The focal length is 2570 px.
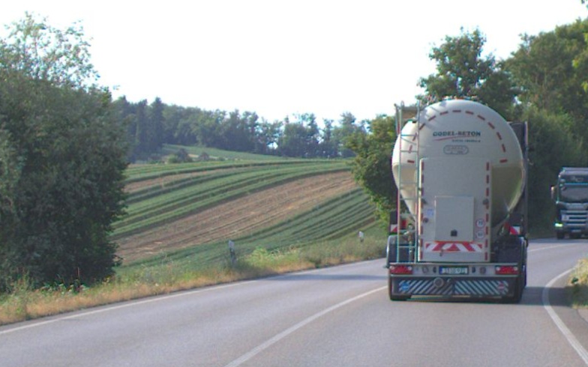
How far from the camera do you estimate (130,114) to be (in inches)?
2786

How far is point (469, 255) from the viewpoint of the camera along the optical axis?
47.0m

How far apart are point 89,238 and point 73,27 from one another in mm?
6411

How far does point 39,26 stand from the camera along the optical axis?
233 ft

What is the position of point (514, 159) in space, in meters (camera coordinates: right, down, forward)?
(4.02, -0.45, 46.95)

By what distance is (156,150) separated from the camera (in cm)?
6975

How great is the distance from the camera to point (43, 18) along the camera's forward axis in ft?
239

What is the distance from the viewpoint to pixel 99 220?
7093 centimetres

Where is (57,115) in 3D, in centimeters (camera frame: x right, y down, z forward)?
(-641, -182, 6995)

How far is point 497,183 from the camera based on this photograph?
47178 millimetres

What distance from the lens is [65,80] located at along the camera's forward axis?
70.4 metres

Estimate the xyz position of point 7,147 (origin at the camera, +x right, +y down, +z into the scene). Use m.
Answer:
(-7.57, -0.93, 68.20)

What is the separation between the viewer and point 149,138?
69739 mm
